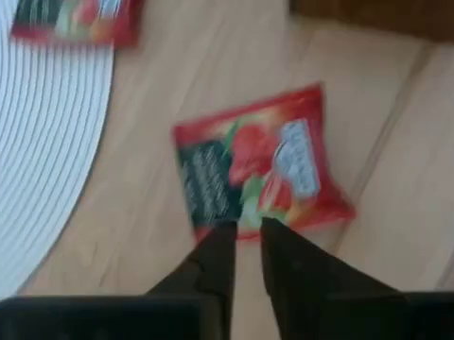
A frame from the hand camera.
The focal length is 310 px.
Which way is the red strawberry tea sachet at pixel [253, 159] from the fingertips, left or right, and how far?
0.7cm right.
